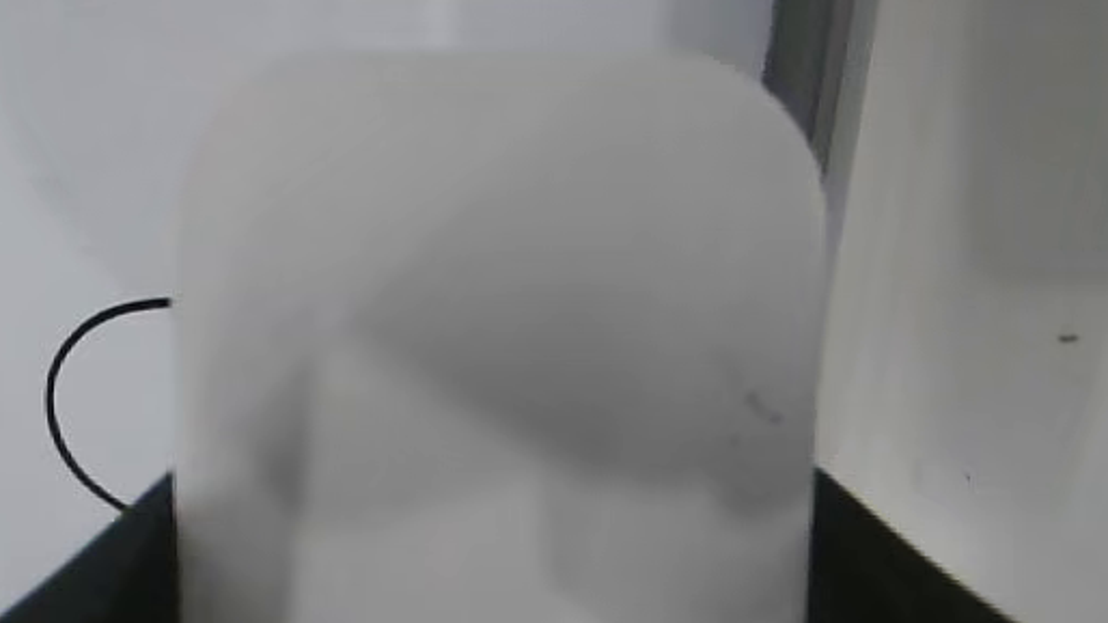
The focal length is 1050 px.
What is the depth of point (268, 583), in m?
0.10
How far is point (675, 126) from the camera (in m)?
0.10
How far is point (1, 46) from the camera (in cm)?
20.7
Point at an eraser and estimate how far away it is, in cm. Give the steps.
Location: (494, 458)
Endpoints: (177, 459), (810, 462)
Size in pixels = sqrt((810 - 177)^2 + (462 - 459)^2) = 633 px
Real size ≈ 6.0 cm
Distance = focal length * real size / size in pixels = 1050 * 6.0 / 633 = 10.0 cm
